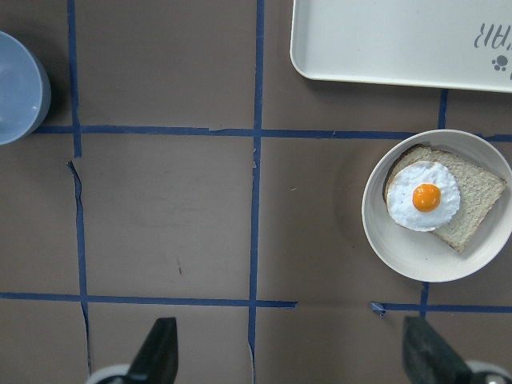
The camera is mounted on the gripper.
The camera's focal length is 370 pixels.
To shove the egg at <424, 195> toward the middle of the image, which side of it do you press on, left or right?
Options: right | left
right
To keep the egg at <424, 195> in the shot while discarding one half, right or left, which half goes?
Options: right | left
left
